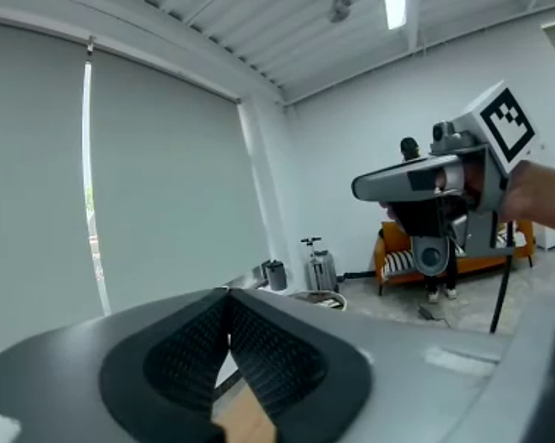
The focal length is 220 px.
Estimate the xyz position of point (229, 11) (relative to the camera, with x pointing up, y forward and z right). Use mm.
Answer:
(1767, 1337, -322)

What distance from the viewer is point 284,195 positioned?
256.5 cm

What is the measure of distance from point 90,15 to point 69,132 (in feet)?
2.787

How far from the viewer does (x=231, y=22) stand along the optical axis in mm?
1479

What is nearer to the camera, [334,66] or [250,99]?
[250,99]

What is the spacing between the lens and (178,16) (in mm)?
1231

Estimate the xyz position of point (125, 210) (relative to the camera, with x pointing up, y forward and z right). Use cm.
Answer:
(4.1, 113.2, -89.9)

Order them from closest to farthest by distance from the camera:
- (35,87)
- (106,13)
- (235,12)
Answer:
1. (35,87)
2. (106,13)
3. (235,12)

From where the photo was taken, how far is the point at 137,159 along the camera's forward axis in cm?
122.2

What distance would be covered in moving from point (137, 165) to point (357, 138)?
2732 millimetres

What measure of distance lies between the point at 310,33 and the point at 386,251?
2662 mm

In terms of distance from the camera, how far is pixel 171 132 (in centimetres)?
148.7

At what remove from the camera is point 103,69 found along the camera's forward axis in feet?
3.207

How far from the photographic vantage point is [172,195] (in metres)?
1.453

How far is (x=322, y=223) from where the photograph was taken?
10.824 feet

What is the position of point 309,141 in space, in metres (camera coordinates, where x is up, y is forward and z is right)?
(1.165, 3.168, 0.492)

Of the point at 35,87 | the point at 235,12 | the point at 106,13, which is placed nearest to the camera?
the point at 35,87

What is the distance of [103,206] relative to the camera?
1.011 m

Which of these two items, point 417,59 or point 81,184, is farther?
point 417,59

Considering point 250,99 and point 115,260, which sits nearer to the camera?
point 115,260

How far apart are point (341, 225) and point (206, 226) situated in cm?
207.9

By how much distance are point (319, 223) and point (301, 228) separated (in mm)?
562

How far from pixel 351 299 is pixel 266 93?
8.968ft
